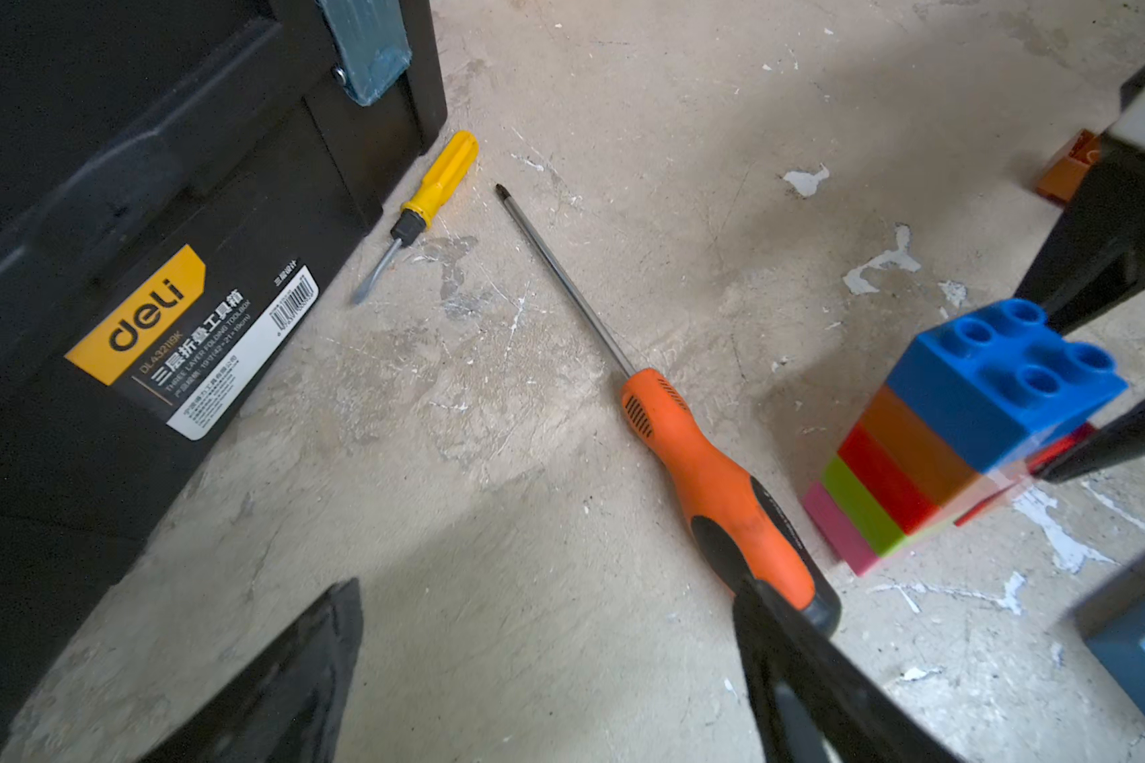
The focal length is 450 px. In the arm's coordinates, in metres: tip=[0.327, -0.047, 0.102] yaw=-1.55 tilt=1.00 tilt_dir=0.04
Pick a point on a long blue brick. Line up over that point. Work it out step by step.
Long blue brick: at (991, 377)
Going straight down, the gripper lands at: (563, 621)
Error right in the picture: about 0.108 m
Error up in the picture: about 0.046 m
Picture right, in the arm's axes = (cos(yaw), sin(yaw)) = (cos(-1.55), sin(-1.55)) = (0.021, -1.000)
Picture up, in the arm's axes = (-sin(yaw), cos(yaw)) = (1.000, 0.021)
Move = error right * picture right + error up * picture up = 0.108 * (0.021, -1.000) + 0.046 * (1.000, 0.021) = (0.048, -0.107) m
New position = tip + move = (0.327, -0.047) + (0.048, -0.107) = (0.375, -0.154) m
Length of the move = sqrt(0.048^2 + (-0.107)^2) = 0.117 m
Lined up before the move (within 0.02 m)? 0.117 >= 0.02, so no
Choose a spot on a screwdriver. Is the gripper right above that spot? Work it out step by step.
Screwdriver: at (453, 164)
Going straight down, the gripper lands at: (563, 621)
Error right in the picture: about -0.062 m
Error up in the picture: about 0.224 m
Picture right, in the arm's axes = (cos(yaw), sin(yaw)) = (cos(-1.55), sin(-1.55)) = (0.021, -1.000)
Picture up, in the arm's axes = (-sin(yaw), cos(yaw)) = (1.000, 0.021)
Move = error right * picture right + error up * picture up = -0.062 * (0.021, -1.000) + 0.224 * (1.000, 0.021) = (0.223, 0.067) m
New position = tip + move = (0.327, -0.047) + (0.223, 0.067) = (0.550, 0.020) m
Length of the move = sqrt(0.223^2 + 0.067^2) = 0.233 m
Lined up (within 0.02 m)? 0.233 >= 0.02, so no
